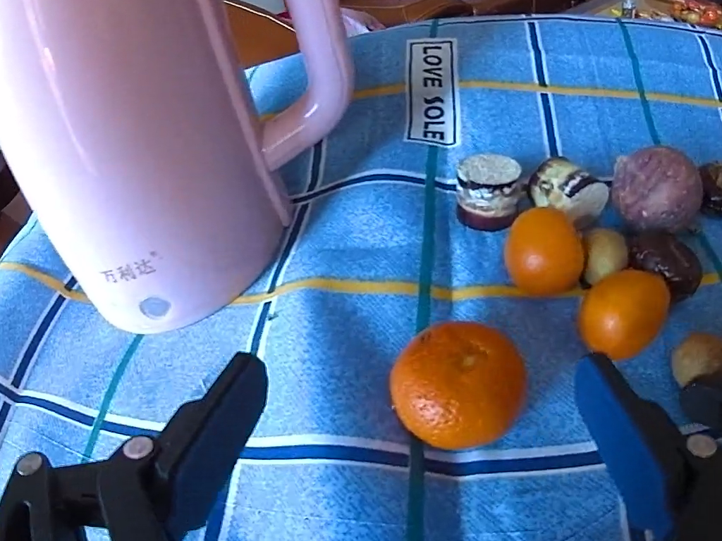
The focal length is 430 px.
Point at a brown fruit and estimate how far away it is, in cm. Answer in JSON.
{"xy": [701, 358], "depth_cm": 13.3}
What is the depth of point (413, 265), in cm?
20.5
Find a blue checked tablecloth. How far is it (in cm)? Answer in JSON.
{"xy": [362, 535], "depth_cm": 11.6}
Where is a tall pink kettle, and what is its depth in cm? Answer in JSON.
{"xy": [136, 91], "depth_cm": 13.6}
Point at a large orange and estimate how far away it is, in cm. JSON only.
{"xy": [458, 383], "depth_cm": 13.1}
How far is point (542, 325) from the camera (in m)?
0.177
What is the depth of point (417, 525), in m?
0.120
